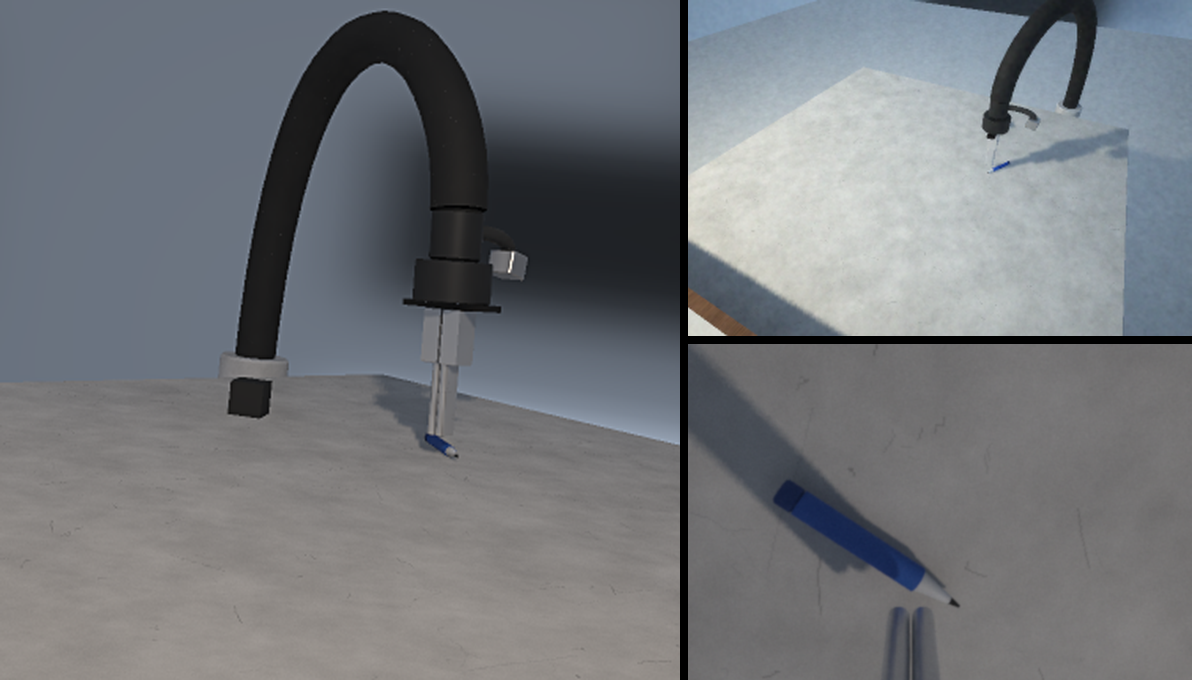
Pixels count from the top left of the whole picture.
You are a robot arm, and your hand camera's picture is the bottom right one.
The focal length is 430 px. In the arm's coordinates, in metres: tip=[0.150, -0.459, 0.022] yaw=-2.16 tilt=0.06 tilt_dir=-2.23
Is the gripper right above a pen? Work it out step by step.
Pen: at (858, 540)
Going straight down, the gripper lands at: (907, 605)
Offset right in the picture: about -0.019 m
Offset up in the picture: about 0.033 m
Picture right, in the arm's axes = (cos(yaw), sin(yaw)) = (cos(-2.16), sin(-2.16)) = (-0.556, -0.831)
Picture up, in the arm's axes = (-sin(yaw), cos(yaw)) = (0.831, -0.556)
Move = offset right * picture right + offset up * picture up = -0.019 * (-0.556, -0.831) + 0.033 * (0.831, -0.556) = (0.038, -0.003) m
Goal = tip + move = (0.150, -0.459) + (0.038, -0.003) = (0.188, -0.462) m
Length of the move = sqrt(0.038^2 + (-0.003)^2) = 0.038 m
Lined up (within 0.02 m)? 0.038 >= 0.02, so no
